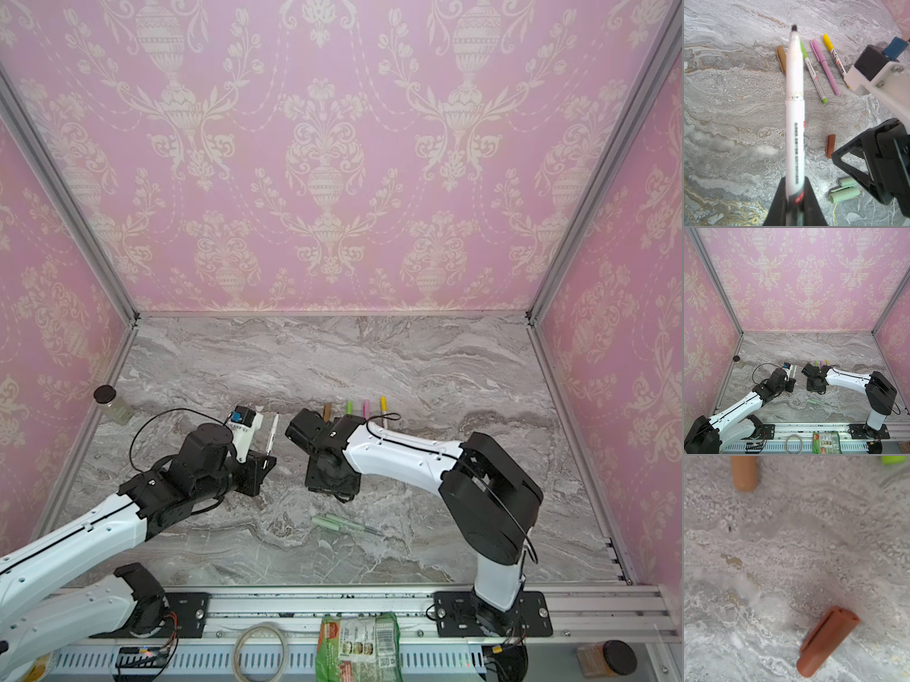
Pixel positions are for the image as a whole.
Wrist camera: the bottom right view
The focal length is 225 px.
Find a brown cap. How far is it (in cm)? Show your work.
Position in the image: (826, 640)
Opposite edges: (812, 630), (834, 650)
Size in the image = √((834 - 812)² + (650 - 630)²) = 30 px
Physical size ≈ 1.4 cm
Depth = focal length · physical size / size in the image = 225 · 1.4 / 30 = 10.5 cm
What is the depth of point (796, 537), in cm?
10.8
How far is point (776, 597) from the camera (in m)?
0.120
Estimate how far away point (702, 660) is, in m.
0.142
